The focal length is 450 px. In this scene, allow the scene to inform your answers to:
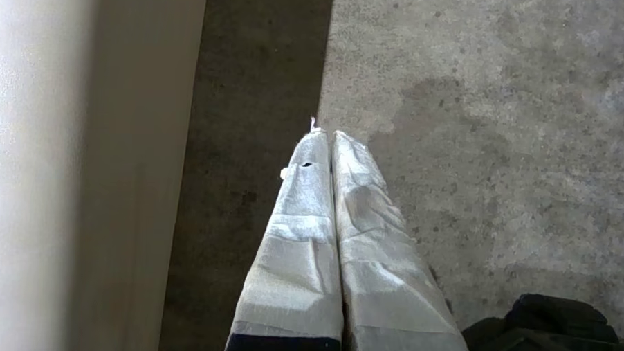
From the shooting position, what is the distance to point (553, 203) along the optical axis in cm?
59.5

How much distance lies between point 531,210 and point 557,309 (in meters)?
0.123

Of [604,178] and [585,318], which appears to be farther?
[604,178]

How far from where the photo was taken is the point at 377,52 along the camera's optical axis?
57.0 cm

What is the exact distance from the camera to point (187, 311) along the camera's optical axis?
565 mm

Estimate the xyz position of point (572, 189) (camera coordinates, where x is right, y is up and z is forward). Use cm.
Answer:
(33.6, -1.8, 59.6)

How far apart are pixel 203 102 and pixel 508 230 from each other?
425 millimetres

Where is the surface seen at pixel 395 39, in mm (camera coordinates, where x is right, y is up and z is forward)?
(104, 172, 571)

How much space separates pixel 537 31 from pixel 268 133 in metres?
0.368

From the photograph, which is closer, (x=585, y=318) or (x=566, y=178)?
(x=585, y=318)

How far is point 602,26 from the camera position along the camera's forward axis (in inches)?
23.20

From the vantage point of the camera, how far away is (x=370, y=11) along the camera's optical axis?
1.860ft

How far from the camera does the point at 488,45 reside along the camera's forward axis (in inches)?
22.82

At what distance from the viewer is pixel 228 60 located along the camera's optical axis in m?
0.556

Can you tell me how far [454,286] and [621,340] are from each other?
0.752 feet

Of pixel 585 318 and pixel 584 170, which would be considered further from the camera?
pixel 584 170

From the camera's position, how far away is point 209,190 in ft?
1.840

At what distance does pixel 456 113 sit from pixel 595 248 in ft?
0.839

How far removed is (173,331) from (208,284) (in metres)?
0.075

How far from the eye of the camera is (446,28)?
0.575 metres

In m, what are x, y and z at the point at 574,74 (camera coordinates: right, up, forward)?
(0.336, 0.130, 0.589)
